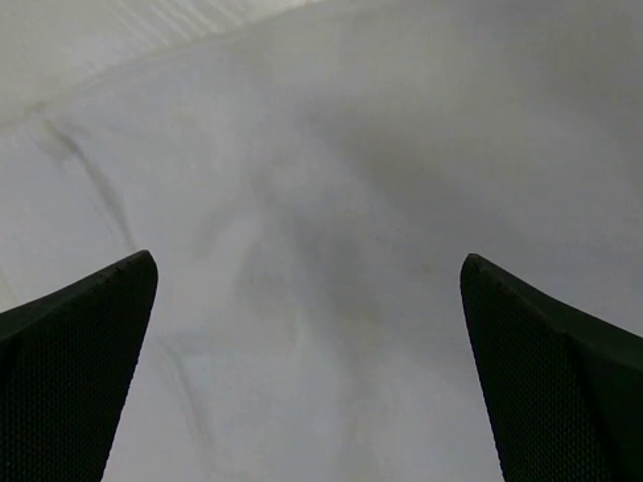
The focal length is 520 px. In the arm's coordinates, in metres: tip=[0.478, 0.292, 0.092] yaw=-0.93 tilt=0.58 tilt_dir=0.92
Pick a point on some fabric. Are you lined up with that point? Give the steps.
Fabric: at (528, 107)
Spot straight below the gripper: (344, 192)
Offset right in the picture ~ 0.068 m
Offset up in the picture ~ 0.038 m
Picture right, in the arm's axes = (cos(yaw), sin(yaw)) = (cos(-0.93), sin(-0.93)) = (0.598, -0.802)
Picture up, in the arm's axes = (-sin(yaw), cos(yaw)) = (0.802, 0.598)
Move = offset right * picture right + offset up * picture up = 0.068 * (0.598, -0.802) + 0.038 * (0.802, 0.598) = (0.071, -0.032) m
New position = tip + move = (0.478, 0.292) + (0.071, -0.032) = (0.549, 0.260) m
Distance to move = sqrt(0.071**2 + (-0.032)**2) = 0.078 m
Lined up (within 0.02 m)? 0.078 >= 0.02, so no
